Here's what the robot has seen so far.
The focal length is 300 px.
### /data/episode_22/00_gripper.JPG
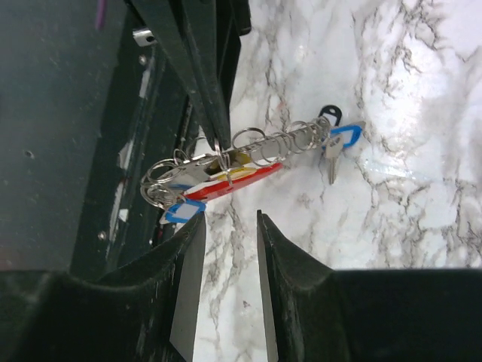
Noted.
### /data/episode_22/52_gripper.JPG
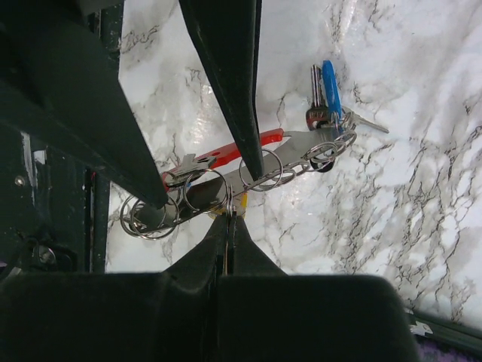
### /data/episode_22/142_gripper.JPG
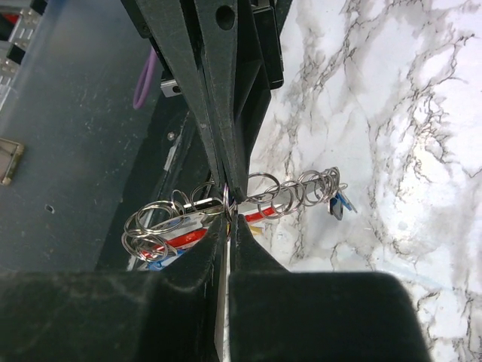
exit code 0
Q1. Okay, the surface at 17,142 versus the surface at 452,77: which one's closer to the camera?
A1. the surface at 452,77

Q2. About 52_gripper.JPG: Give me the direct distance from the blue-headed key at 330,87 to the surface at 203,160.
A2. 119 mm

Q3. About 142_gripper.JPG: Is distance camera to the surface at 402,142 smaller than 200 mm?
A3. nope

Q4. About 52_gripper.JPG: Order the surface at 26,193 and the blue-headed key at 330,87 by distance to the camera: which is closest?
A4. the blue-headed key at 330,87

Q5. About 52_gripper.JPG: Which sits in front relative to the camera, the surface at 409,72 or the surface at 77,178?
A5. the surface at 409,72

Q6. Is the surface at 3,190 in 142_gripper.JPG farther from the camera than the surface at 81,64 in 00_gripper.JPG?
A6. yep

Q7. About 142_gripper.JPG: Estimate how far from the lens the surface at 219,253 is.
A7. 98 mm

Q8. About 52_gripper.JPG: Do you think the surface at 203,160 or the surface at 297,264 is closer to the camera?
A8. the surface at 203,160

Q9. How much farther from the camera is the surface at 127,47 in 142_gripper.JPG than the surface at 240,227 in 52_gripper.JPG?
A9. 377 mm

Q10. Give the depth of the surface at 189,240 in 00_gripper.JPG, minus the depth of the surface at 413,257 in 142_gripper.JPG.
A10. -181 mm

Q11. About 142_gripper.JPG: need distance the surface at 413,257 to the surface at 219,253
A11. 264 mm

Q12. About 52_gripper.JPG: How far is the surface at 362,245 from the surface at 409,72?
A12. 161 mm

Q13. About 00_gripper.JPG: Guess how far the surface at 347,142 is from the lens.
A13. 290 mm

